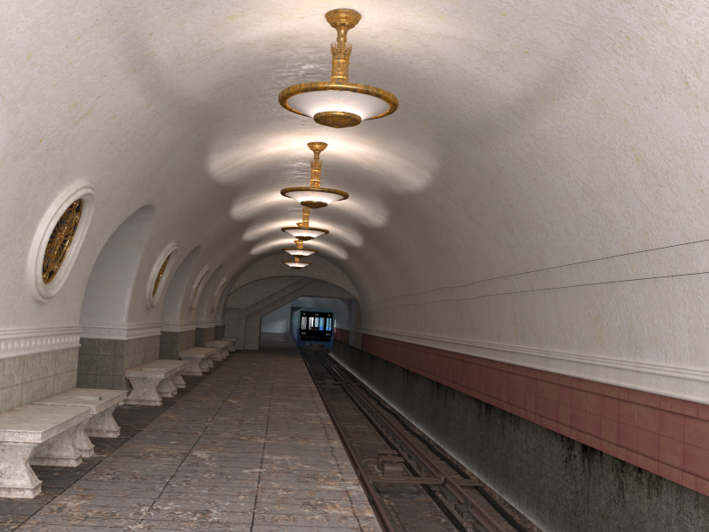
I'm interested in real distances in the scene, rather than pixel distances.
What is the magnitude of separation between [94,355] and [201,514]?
260 inches

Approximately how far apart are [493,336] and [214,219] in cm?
612

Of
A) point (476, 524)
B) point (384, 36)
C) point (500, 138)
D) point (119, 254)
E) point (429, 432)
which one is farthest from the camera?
point (429, 432)

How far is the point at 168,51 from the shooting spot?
6316mm

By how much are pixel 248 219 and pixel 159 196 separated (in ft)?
24.8

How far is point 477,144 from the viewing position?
8695mm

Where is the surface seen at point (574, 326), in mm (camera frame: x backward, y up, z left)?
(-8588, -667, -2411)

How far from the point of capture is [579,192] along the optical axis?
7.43 m

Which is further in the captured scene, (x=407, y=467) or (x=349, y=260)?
(x=349, y=260)

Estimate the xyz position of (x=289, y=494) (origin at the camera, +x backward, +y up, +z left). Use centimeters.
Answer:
(-631, -188, 53)

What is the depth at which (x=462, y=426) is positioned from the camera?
13951 millimetres

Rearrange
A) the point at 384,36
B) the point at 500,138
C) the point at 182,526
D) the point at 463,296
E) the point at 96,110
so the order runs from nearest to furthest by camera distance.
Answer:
the point at 182,526, the point at 96,110, the point at 384,36, the point at 500,138, the point at 463,296

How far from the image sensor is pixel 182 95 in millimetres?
7504

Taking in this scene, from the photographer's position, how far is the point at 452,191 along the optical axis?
428 inches

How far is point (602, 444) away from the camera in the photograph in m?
7.76

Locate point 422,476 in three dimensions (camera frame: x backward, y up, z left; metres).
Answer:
(-12.70, -3.45, -1.11)

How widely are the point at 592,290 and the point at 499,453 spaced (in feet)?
14.5

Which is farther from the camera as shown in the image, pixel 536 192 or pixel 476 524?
pixel 476 524

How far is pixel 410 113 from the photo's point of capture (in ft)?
29.4

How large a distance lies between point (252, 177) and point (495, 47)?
7325 millimetres

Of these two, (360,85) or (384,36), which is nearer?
(360,85)

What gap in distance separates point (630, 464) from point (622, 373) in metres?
0.85

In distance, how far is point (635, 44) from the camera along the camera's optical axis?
5.18 meters
